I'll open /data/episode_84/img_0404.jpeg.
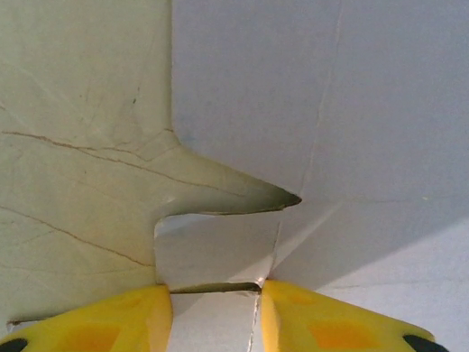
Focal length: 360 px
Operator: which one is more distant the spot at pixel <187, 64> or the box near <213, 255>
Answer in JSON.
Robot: {"result": "box near <213, 255>"}
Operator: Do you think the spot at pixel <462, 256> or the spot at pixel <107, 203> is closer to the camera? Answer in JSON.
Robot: {"result": "spot at pixel <107, 203>"}
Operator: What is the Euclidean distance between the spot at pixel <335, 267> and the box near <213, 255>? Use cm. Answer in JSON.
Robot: {"result_cm": 3.4}
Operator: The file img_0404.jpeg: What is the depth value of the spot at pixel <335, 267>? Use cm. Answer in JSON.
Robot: {"result_cm": 9.7}
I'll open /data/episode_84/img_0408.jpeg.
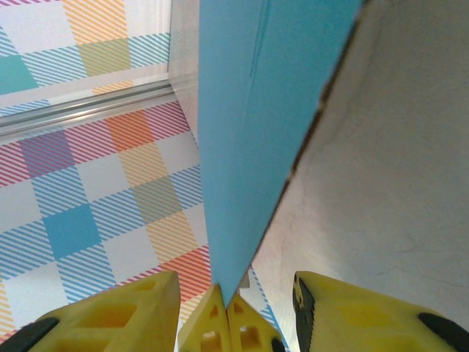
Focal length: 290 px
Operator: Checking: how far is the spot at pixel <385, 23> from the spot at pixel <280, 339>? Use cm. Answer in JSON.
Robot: {"result_cm": 18.9}
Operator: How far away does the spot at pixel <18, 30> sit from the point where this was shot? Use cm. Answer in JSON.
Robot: {"result_cm": 42.6}
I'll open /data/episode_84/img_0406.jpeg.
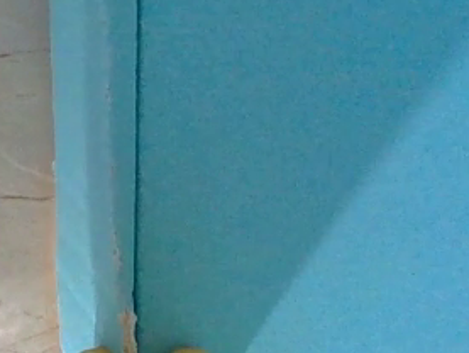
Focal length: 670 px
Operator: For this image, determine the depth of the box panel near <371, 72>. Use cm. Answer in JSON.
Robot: {"result_cm": 10.2}
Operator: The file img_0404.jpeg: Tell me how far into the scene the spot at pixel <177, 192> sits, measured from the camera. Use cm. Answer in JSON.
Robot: {"result_cm": 7.6}
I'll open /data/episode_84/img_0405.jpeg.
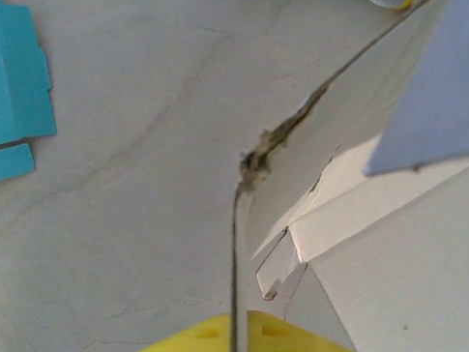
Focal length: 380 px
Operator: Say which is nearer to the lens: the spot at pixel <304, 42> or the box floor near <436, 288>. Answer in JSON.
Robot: {"result": "box floor near <436, 288>"}
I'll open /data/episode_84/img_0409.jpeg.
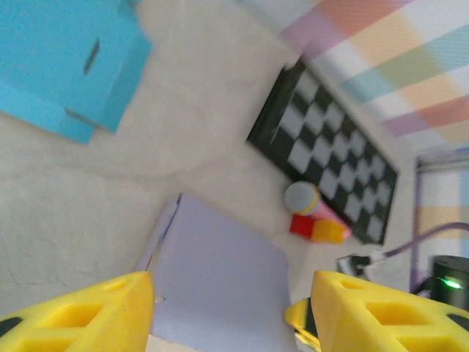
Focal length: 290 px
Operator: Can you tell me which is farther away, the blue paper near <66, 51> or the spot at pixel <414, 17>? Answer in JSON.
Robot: {"result": "spot at pixel <414, 17>"}
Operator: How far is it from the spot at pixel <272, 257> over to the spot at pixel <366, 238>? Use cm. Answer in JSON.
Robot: {"result_cm": 25.7}
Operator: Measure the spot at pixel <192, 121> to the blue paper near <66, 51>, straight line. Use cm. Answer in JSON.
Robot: {"result_cm": 16.6}
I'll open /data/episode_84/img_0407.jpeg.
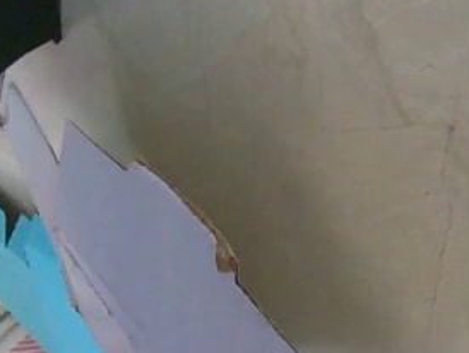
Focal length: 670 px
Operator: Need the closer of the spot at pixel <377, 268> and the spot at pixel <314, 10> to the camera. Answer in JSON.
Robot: {"result": "spot at pixel <314, 10>"}
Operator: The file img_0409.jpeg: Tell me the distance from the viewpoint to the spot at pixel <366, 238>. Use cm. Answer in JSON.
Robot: {"result_cm": 56.2}
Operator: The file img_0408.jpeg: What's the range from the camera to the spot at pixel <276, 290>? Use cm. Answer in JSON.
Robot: {"result_cm": 49.2}
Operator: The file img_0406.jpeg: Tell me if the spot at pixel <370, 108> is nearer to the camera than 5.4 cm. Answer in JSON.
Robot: {"result": false}
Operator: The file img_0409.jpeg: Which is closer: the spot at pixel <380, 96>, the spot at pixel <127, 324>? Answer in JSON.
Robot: {"result": "spot at pixel <127, 324>"}
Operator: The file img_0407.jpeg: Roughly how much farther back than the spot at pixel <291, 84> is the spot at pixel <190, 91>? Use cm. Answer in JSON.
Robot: {"result_cm": 4.7}
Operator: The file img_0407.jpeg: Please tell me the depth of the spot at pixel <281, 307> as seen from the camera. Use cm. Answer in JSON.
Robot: {"result_cm": 38.6}
